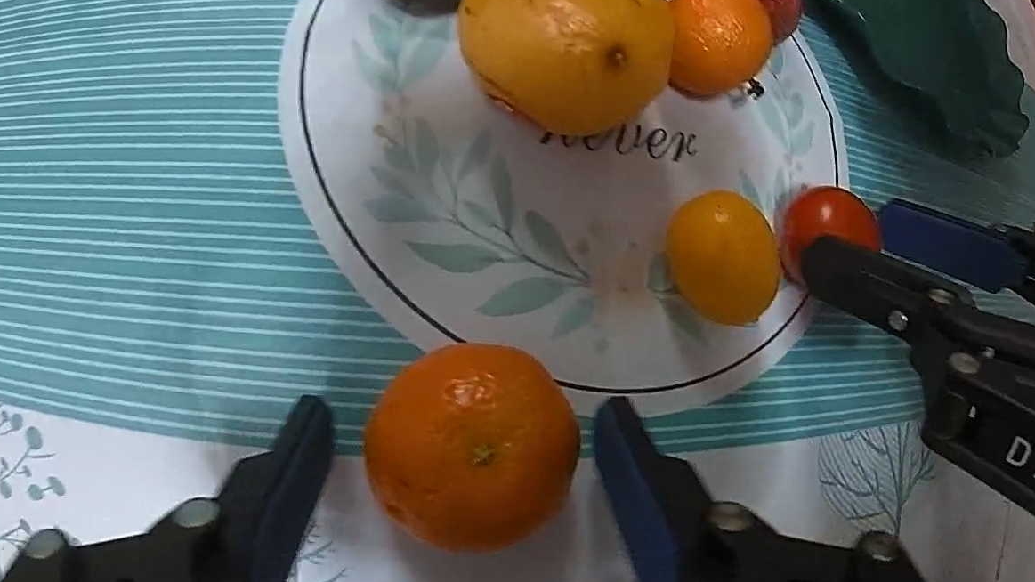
Input: Suppose a bug flipped the camera feed horizontally. Would the red tomato located at (817, 211) then show up to the right or left of the tangerine located at (471, 436)?
Output: Left
Input: If you pan a magnifier downward starting at the photo's top edge, which of the tangerine located at (471, 436) or the red tomato located at (817, 211) does it pass over first?
Output: The red tomato
Input: If a cover slid in from the right edge of the image, would the red tomato located at (817, 211) be hidden after or before the tangerine located at (471, 436)?
Output: Before
